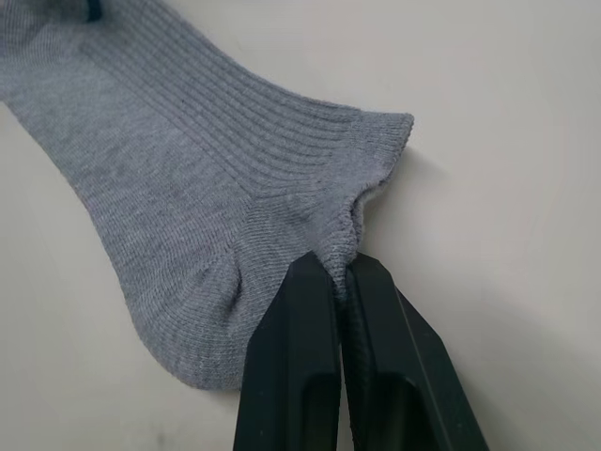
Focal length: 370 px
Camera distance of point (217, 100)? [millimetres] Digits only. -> 130
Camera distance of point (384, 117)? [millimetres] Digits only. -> 104
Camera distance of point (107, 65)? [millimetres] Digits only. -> 156
